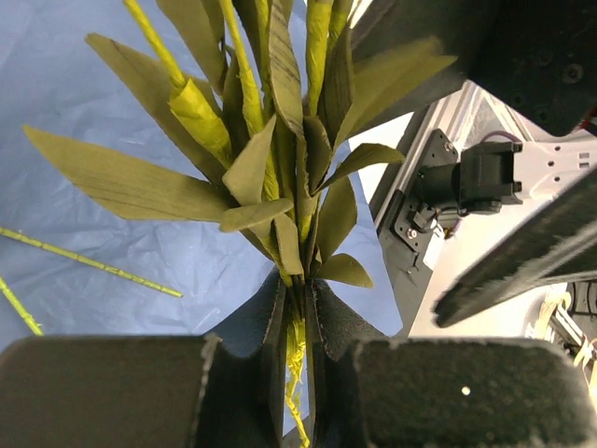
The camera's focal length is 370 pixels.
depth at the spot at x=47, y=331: 294 mm.
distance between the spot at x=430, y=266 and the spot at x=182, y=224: 386 mm.
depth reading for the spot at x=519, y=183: 427 mm.
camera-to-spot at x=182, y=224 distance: 358 mm.
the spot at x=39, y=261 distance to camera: 292 mm.
